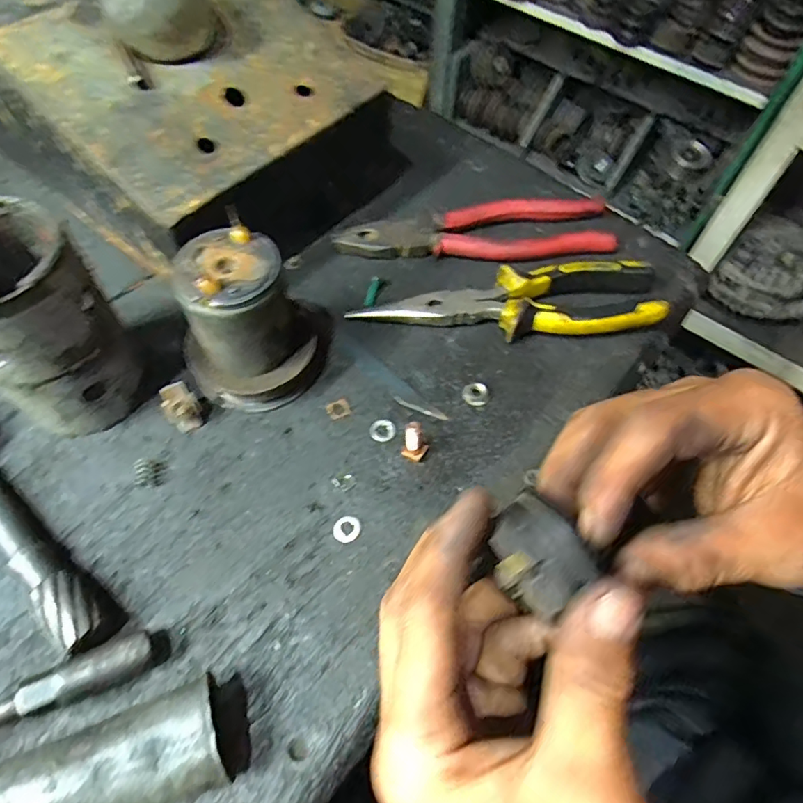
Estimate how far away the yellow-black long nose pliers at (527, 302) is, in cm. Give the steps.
Edge pixels: (344, 318), (665, 300)
Physical size across the line of sight ≈ 20.7 cm
Apparent size = √((665 − 344)² + (318 − 300)²) = 322 px
Focal length ≈ 520 px
Distance = focal length × physical size ÷ apparent size = 520 × 20.7 ÷ 322 = 33.4 cm
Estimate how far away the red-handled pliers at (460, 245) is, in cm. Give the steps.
Edge pixels: (334, 234), (614, 234)
Physical size across the line of sight ≈ 20.1 cm
Apparent size = 614 − 334 = 280 px
Distance = focal length × physical size ÷ apparent size = 520 × 20.1 ÷ 280 = 37.3 cm
